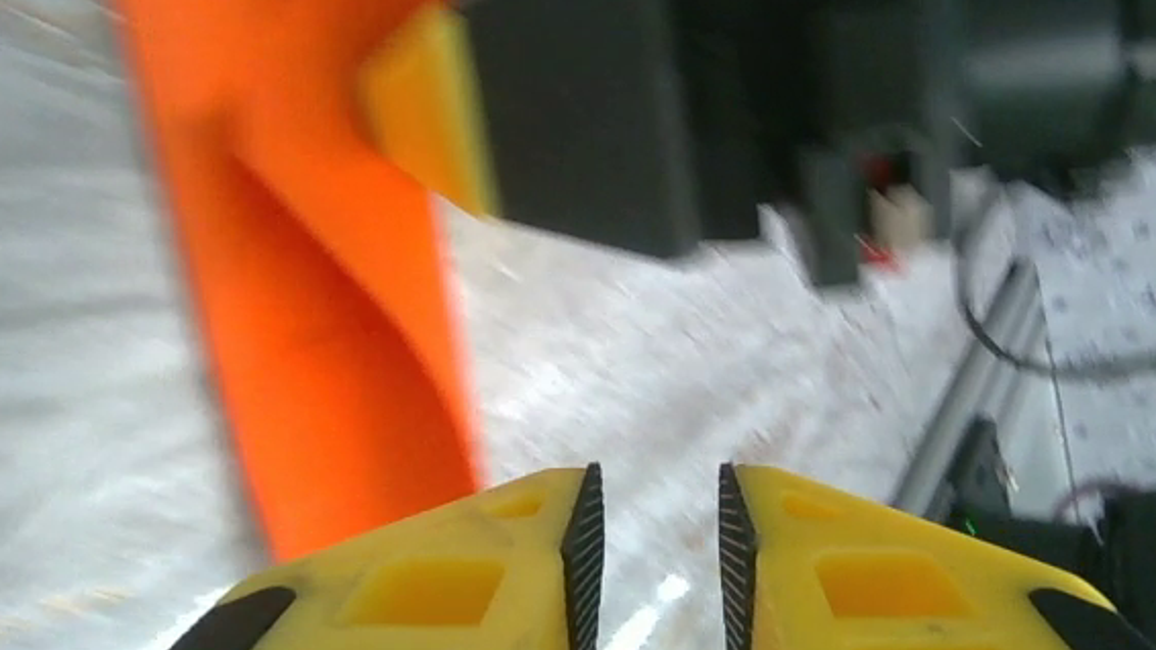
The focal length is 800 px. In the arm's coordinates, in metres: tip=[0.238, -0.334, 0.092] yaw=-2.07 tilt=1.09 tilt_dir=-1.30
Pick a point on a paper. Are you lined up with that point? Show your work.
Paper: at (291, 148)
Spot straight below the gripper: (289, 467)
Offset right in the image ≈ -0.009 m
Offset up in the image ≈ 0.056 m
Image right, in the arm's axes = (cos(yaw), sin(yaw)) = (cos(-2.07), sin(-2.07)) = (-0.479, -0.878)
Image up, in the arm's axes = (-sin(yaw), cos(yaw)) = (0.878, -0.479)
Move = offset right × image right + offset up × image up = -0.009 × (-0.479, -0.878) + 0.056 × (0.878, -0.479) = (0.053, -0.019) m
Target = tip + move = (0.238, -0.334) + (0.053, -0.019) = (0.291, -0.353) m
Distance to move = √(0.053² + (-0.019)²) = 0.056 m
Lined up (within 0.02 m)? 0.056 ≥ 0.02, so no
